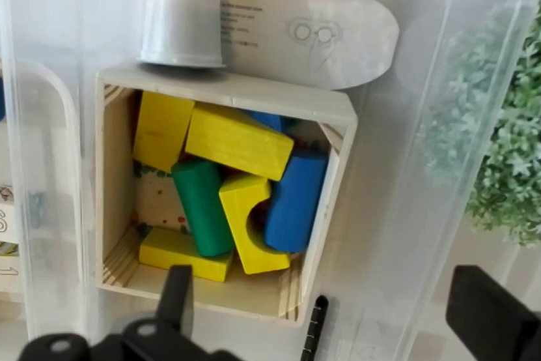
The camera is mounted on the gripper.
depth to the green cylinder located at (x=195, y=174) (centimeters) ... 28.6
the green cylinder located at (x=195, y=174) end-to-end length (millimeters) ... 64
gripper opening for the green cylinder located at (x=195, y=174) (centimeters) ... 2.3
